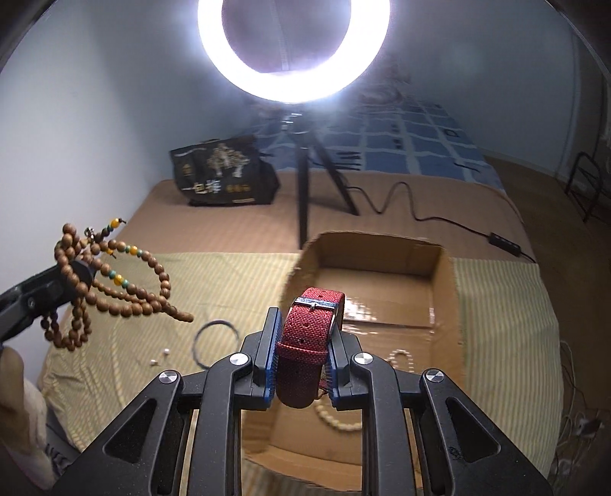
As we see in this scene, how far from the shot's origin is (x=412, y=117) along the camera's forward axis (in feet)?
2.652

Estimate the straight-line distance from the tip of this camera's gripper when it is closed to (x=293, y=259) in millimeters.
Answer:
221

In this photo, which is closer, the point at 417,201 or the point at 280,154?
the point at 417,201

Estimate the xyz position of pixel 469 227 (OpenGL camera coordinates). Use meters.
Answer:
(0.295, 0.045, -0.331)

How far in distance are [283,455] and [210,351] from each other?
0.158 metres

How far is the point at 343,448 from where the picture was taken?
6.50 inches

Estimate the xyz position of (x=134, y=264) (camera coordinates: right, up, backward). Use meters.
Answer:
(-0.353, -0.024, -0.409)

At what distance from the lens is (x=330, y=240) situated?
28.8 cm

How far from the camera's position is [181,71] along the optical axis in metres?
0.580

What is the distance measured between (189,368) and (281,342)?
0.786 feet

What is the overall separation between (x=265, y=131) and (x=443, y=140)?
686mm

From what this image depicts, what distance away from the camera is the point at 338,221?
1.308 ft

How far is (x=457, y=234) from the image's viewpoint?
1.072ft

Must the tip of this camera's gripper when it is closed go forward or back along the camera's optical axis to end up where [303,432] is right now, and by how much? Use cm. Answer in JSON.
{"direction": "forward", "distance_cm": 5.3}

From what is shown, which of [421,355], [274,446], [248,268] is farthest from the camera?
[248,268]

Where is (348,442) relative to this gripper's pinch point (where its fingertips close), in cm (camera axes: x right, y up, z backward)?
(4.5, -14.5, -3.9)

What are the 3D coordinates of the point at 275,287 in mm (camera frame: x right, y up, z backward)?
(-35, -47, -320)

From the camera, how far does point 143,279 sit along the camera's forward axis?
376 mm

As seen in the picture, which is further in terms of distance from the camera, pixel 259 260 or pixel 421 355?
pixel 259 260

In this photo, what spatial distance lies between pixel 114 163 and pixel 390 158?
0.763 m

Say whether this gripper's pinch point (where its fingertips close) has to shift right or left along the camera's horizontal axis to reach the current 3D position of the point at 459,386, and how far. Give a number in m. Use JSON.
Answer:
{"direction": "right", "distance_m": 0.133}

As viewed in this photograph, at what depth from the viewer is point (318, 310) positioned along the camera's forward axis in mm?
95

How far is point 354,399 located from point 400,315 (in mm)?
214

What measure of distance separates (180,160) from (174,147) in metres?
0.326

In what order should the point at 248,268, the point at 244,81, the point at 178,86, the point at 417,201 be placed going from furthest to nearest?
1. the point at 178,86
2. the point at 417,201
3. the point at 248,268
4. the point at 244,81

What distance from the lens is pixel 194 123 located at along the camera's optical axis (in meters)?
0.723
